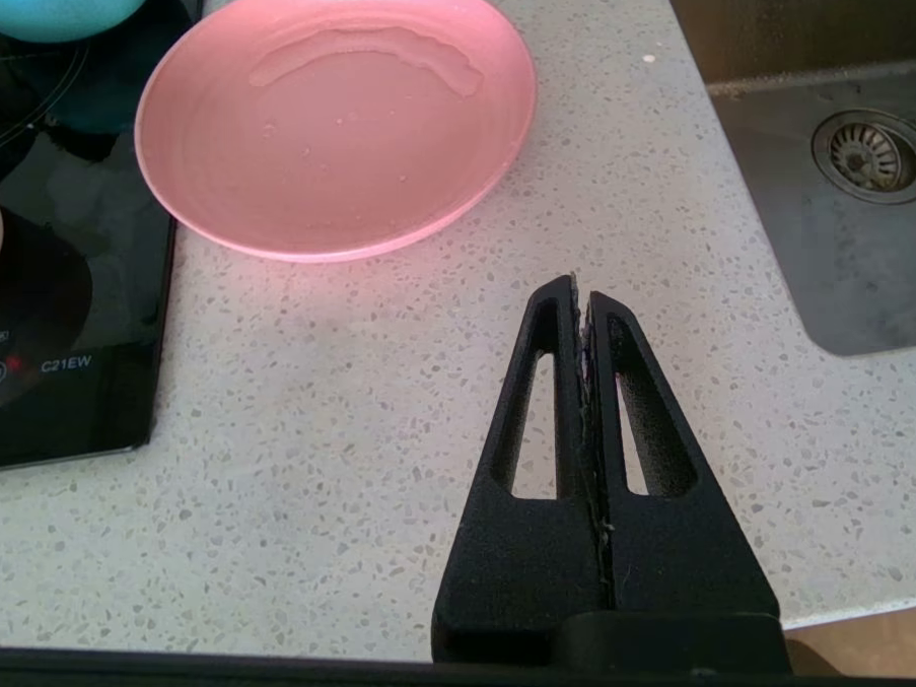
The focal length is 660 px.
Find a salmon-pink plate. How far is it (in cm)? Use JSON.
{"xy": [337, 109], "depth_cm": 36.8}
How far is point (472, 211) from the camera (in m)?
0.323
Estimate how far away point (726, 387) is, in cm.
28.4
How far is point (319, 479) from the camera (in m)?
0.270
